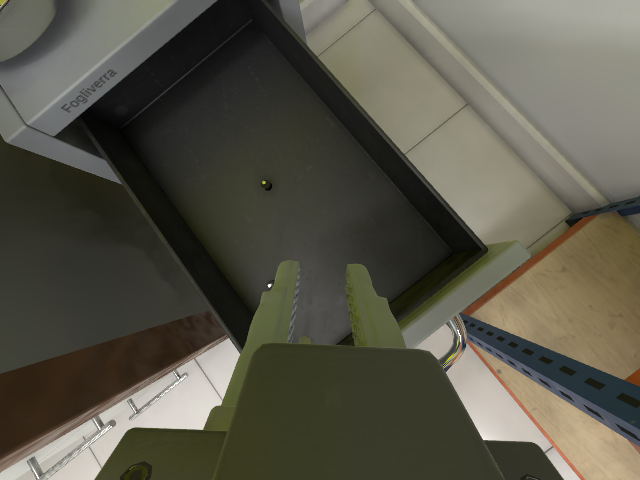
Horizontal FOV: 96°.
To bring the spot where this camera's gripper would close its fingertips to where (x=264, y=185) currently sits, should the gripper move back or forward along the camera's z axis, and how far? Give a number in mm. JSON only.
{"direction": "forward", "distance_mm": 134}

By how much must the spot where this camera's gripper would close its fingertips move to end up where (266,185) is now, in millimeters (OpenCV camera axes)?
(-57, -78, 134)

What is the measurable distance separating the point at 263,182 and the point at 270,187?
0.011 metres

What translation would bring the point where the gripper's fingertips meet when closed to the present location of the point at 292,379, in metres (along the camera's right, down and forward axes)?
(-0.005, -0.001, -0.127)

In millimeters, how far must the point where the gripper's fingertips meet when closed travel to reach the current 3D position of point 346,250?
130

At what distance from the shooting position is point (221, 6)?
0.970ft

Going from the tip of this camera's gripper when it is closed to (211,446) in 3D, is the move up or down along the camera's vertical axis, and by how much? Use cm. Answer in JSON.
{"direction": "down", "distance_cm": 1.7}

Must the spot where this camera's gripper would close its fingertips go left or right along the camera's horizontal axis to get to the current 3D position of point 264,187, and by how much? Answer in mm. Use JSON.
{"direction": "left", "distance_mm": 60}

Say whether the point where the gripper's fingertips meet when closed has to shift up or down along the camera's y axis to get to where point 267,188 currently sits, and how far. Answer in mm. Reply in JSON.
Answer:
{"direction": "up", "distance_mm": 74}

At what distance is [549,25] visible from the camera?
0.525 metres

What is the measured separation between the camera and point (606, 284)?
0.641 m

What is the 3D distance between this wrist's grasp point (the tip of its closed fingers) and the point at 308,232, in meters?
0.136

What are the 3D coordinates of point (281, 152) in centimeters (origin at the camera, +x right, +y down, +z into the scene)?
(-4.2, -9.5, 31.1)

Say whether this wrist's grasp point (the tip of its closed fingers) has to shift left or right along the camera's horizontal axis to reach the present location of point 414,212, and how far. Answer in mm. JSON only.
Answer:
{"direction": "right", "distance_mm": 94}

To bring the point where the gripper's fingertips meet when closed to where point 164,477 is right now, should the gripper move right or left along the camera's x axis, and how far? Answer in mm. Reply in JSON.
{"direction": "left", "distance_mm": 27}

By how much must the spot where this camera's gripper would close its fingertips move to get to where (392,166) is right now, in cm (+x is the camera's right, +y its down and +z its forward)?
(6.6, -8.9, 10.0)

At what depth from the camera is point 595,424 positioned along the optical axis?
2.030 feet

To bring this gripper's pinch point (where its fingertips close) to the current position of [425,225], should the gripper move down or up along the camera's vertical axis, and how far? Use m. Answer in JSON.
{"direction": "up", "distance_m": 0.035}
